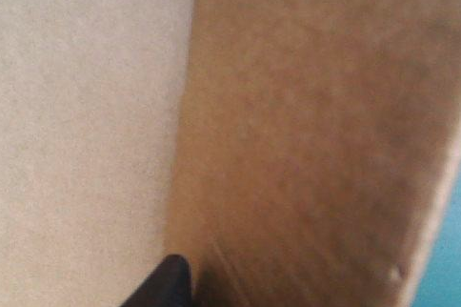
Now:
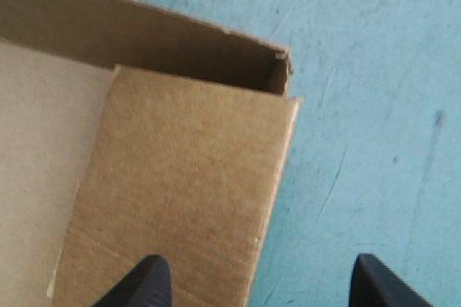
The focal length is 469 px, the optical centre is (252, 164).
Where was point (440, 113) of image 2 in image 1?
out of view
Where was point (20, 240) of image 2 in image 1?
out of view
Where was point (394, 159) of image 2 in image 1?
out of view
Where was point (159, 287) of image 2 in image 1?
on the gripper
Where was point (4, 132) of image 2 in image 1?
out of view
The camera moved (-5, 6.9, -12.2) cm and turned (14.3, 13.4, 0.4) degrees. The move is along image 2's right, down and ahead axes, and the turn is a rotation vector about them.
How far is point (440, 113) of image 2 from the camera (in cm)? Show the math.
In image 1: out of view, so can't triangulate
Estimated depth ≈ 29.3 cm
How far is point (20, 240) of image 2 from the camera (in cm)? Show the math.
In image 1: out of view, so can't triangulate
Estimated depth ≈ 26.3 cm
